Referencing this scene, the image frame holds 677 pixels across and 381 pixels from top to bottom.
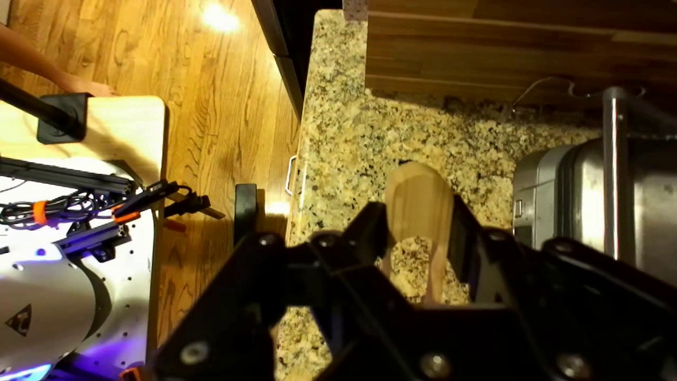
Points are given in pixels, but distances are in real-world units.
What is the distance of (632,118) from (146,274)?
67.6cm

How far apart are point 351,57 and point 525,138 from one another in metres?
0.306

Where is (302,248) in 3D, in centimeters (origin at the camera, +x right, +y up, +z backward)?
(-1.2, -1.8, -11.9)

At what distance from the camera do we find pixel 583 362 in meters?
0.070

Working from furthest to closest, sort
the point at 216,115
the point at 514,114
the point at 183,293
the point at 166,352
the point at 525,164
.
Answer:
the point at 216,115 → the point at 183,293 → the point at 514,114 → the point at 525,164 → the point at 166,352

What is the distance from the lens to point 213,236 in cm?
154.5

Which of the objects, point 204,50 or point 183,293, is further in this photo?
point 204,50

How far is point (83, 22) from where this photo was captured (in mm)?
1770

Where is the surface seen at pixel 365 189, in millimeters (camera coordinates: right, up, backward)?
(38, 3, -601)

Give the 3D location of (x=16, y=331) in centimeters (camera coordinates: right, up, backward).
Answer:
(-37.3, -16.1, -44.6)

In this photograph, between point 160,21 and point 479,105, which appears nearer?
point 479,105

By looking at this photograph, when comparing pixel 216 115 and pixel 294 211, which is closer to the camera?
pixel 294 211

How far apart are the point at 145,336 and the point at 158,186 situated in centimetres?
22.6

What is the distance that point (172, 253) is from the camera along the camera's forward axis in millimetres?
1540

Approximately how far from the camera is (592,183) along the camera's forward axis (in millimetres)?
459

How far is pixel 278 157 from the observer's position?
1.622 meters

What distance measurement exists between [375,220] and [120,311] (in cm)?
58.8

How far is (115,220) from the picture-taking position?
59.4cm

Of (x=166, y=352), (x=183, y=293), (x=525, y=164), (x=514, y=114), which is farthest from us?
(x=183, y=293)

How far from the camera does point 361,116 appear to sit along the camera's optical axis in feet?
2.044

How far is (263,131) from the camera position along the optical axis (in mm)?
1644

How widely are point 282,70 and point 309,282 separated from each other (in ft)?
3.110

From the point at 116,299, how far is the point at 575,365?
66.0cm
